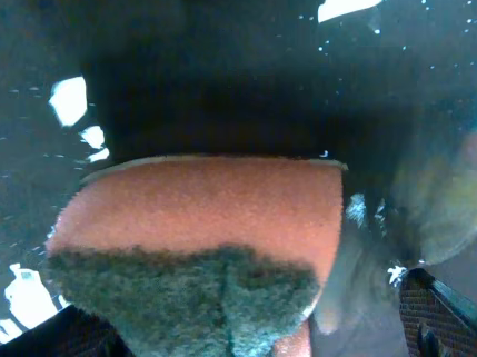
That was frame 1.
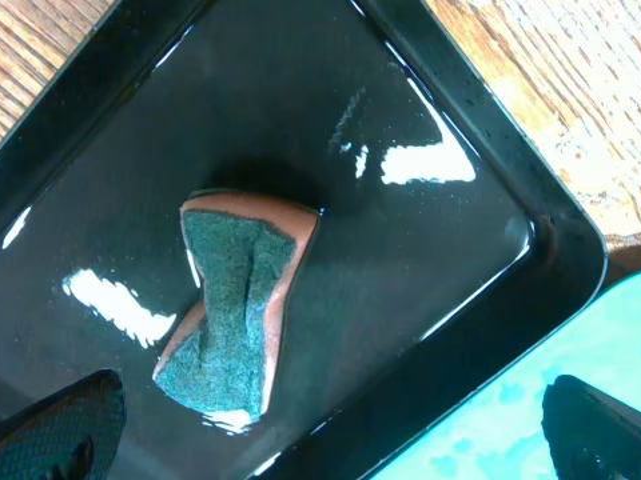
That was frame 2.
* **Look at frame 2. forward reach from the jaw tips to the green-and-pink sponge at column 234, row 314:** 6.9 centimetres
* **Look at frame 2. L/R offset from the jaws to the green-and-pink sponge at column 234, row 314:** Left 3.9 centimetres
